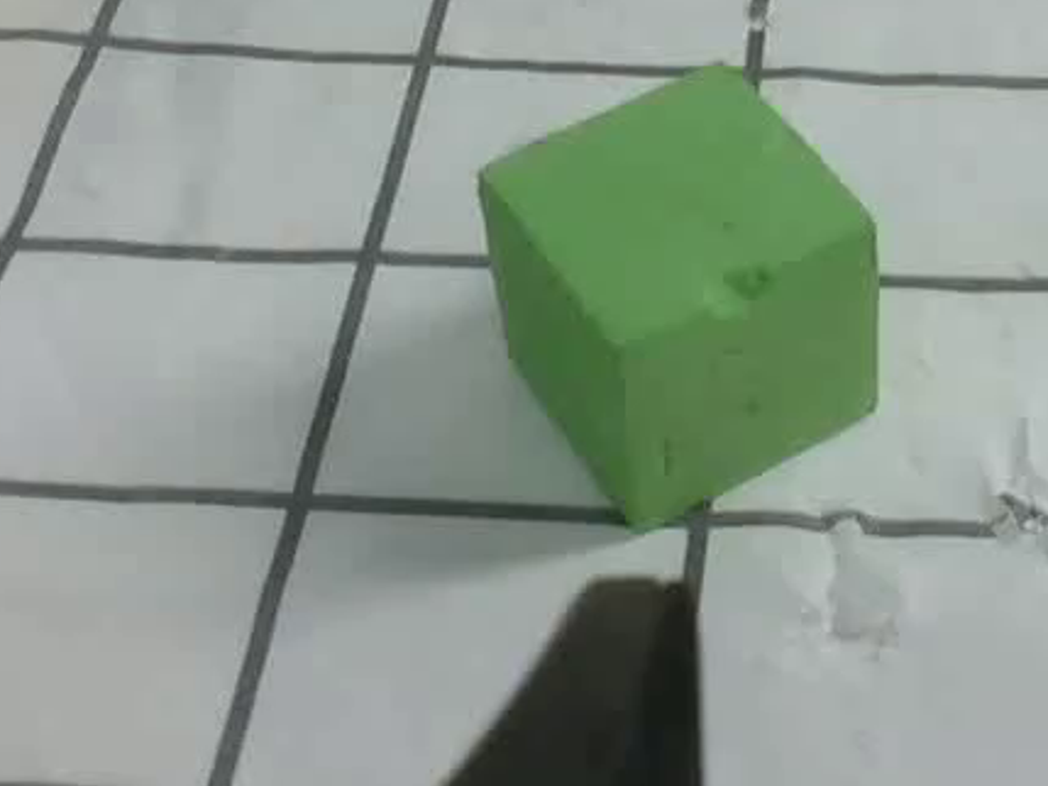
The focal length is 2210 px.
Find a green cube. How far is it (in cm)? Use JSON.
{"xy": [685, 291], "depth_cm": 22.6}
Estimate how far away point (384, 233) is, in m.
0.280
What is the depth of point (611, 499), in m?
0.246
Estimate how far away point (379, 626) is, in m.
0.237
